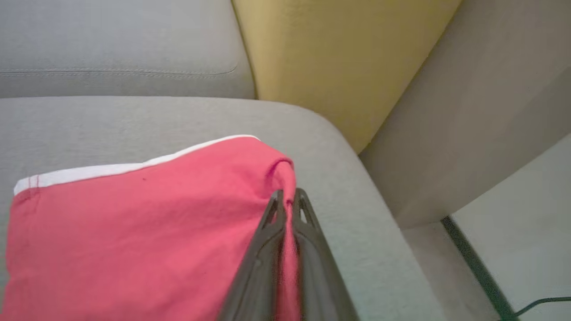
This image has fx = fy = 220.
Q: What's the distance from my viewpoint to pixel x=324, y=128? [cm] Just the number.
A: 32.5
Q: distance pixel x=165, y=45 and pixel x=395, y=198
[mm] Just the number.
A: 607
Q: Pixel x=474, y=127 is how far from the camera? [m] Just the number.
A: 0.378
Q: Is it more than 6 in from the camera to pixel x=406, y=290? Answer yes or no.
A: yes
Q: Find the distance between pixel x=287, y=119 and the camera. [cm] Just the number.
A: 31.0
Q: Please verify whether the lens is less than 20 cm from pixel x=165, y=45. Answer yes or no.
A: no
